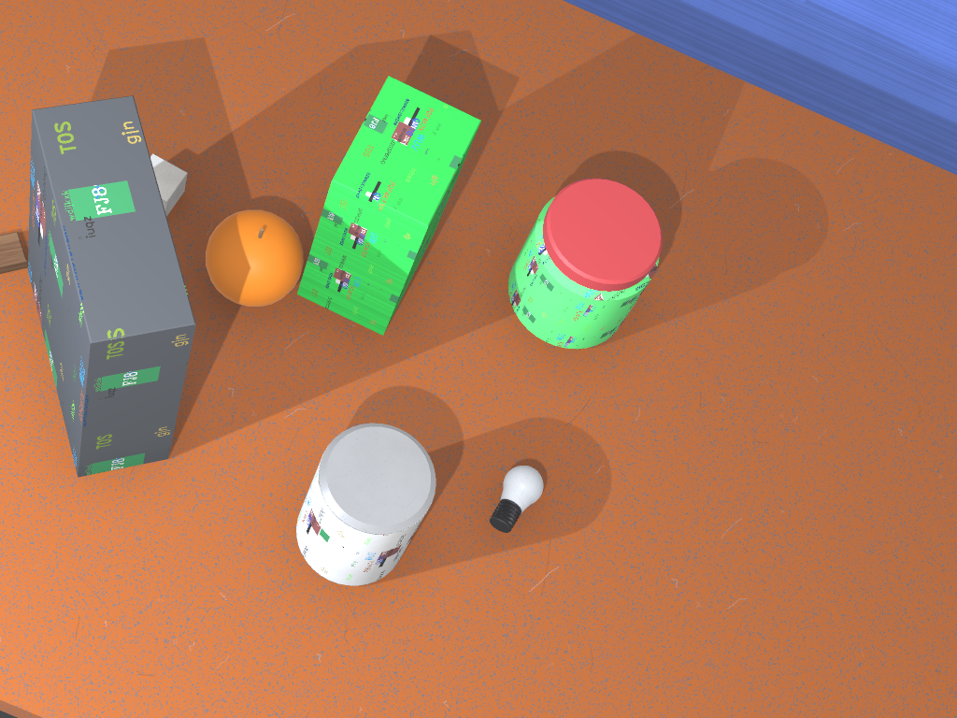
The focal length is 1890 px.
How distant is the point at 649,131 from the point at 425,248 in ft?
0.747

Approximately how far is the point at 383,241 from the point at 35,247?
22.5 cm

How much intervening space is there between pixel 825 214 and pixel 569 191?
26.7 centimetres

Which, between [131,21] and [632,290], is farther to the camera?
[131,21]

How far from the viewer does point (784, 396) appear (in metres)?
1.388

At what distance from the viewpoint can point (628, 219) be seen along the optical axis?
129.8 cm

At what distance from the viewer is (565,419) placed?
1340 mm

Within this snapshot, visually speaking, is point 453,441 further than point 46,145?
Yes

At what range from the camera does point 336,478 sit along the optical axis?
116.3 centimetres

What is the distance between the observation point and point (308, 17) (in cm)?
143.5

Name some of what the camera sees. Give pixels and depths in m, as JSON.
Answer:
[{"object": "can", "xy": [364, 504], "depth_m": 1.160}, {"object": "jar", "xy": [585, 263], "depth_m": 1.276}]

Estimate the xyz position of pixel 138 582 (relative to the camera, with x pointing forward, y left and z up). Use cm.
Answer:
(122.1, 22.0, -14.5)

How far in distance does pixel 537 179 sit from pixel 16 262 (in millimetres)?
390

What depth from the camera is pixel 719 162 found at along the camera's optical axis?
1.464 metres

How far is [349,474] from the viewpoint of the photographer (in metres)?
1.166

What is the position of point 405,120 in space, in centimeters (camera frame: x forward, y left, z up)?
(122.2, 4.7, 15.5)

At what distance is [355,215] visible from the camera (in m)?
1.215
